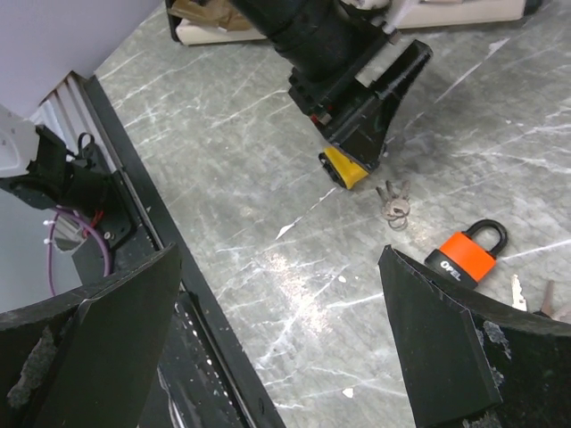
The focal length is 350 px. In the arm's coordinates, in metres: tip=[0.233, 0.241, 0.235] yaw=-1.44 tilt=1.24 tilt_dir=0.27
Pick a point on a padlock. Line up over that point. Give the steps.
Padlock: pixel (460, 260)
Going straight down, the gripper lands at: (376, 300)
Error right in the image ≈ 0.079 m
Error up in the image ≈ 0.029 m
Image right, in the arm's axes = (cos(yaw), sin(yaw)) = (cos(-1.44), sin(-1.44)) = (0.130, -0.991)
Image up, in the arm's axes = (-sin(yaw), cos(yaw)) = (0.991, 0.130)
Move = error right * image right + error up * image up = 0.079 * (0.130, -0.991) + 0.029 * (0.991, 0.130) = (0.039, -0.075) m
Goal = tip + move = (0.233, 0.241) + (0.039, -0.075) = (0.272, 0.166) m
Distance to move = sqrt(0.039^2 + (-0.075)^2) = 0.085 m
Lined up to begin with (within 0.02 m)? 0.085 >= 0.02, so no
